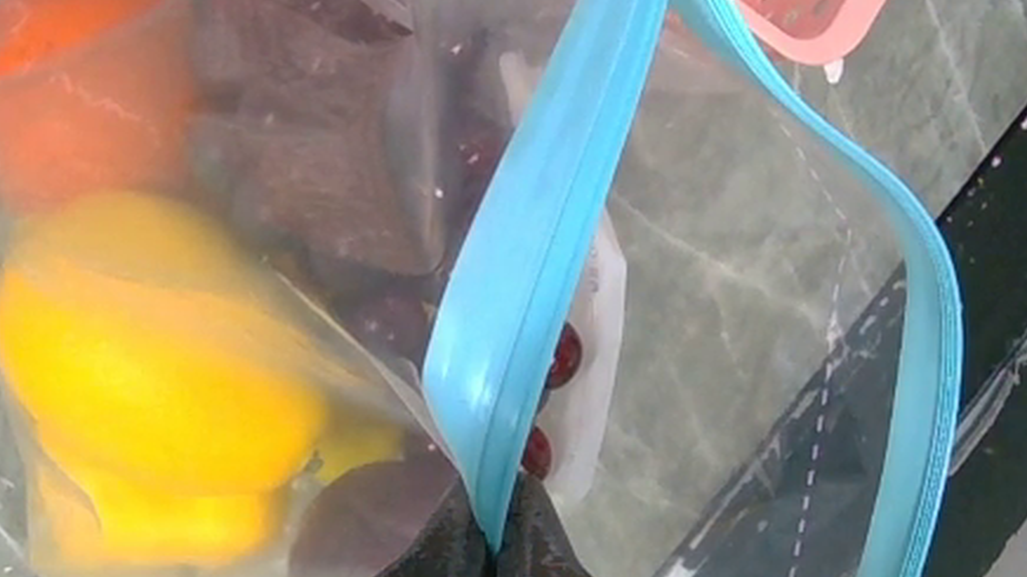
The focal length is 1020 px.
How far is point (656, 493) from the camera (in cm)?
38.8
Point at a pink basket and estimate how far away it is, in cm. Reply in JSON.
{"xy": [811, 8], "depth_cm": 30.2}
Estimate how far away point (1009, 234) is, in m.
0.41
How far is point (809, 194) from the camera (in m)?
0.39
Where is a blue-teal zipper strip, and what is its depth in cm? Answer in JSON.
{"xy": [505, 302], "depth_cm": 11.0}
